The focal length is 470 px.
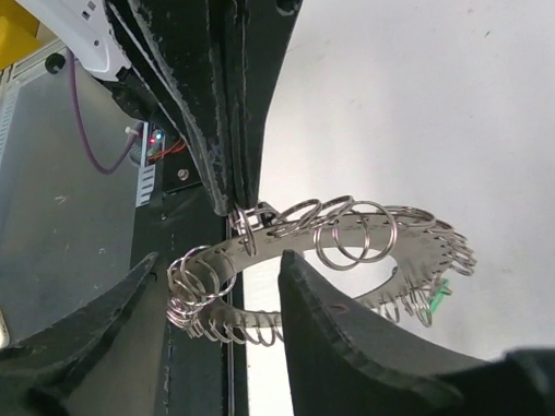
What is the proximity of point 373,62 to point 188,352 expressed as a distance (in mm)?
357

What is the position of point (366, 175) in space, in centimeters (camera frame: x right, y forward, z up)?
(8.3, 46.0, 3.1)

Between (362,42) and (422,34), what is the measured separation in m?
0.063

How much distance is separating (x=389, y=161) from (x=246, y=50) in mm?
353

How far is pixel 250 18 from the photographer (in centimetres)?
11.4

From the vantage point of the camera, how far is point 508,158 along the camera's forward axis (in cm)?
40.8

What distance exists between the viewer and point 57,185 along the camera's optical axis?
26.88 inches

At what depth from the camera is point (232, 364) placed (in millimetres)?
444

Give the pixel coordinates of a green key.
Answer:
(440, 292)

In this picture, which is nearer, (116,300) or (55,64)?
(116,300)

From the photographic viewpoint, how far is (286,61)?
56.7cm

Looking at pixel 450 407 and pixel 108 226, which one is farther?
pixel 108 226

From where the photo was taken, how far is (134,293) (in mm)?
102

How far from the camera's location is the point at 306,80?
0.543 metres

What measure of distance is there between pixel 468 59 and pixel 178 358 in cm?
40.4

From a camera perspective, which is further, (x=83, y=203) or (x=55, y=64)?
(x=55, y=64)

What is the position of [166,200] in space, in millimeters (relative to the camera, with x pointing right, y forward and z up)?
(-136, 565, 9)

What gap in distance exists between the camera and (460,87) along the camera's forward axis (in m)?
0.454

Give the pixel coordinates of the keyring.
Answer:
[331, 235]
